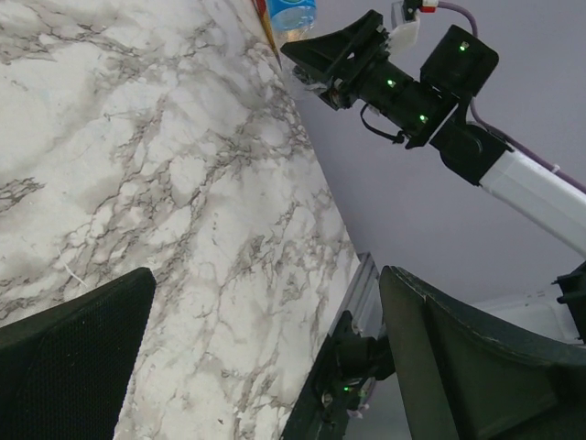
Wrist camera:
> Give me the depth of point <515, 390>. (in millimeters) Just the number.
66
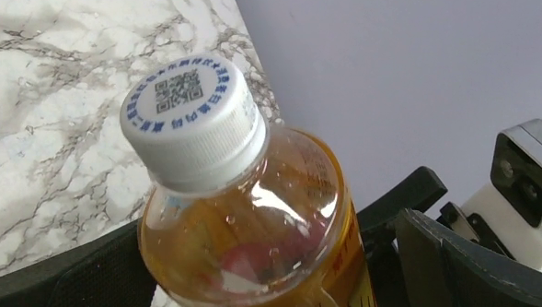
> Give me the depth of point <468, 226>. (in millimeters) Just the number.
216
